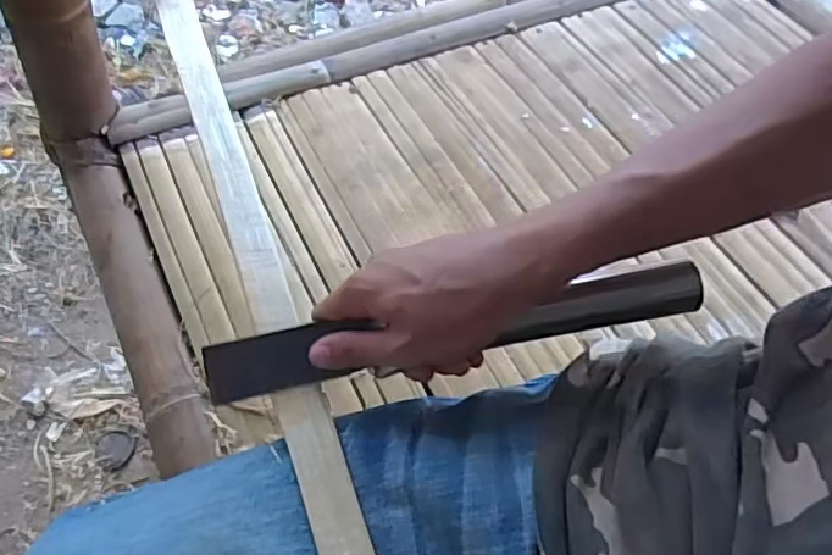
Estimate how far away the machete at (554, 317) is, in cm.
38.2
